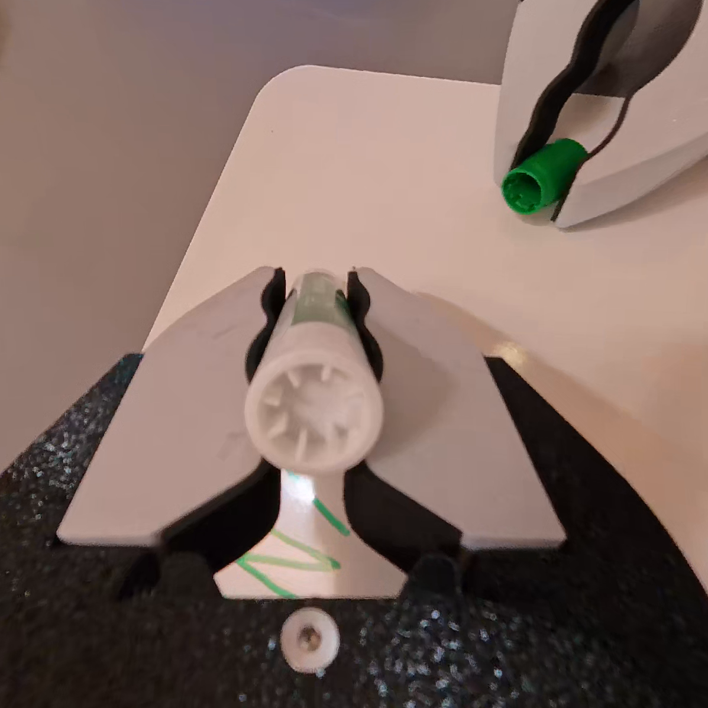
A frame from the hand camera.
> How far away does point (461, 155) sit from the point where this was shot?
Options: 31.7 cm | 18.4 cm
18.4 cm
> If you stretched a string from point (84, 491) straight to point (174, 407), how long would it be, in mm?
19 mm
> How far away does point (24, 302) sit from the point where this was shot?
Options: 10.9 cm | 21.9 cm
21.9 cm
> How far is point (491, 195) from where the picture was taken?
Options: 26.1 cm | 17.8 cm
17.8 cm
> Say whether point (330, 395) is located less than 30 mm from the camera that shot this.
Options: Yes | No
No
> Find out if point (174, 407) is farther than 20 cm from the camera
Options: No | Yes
No
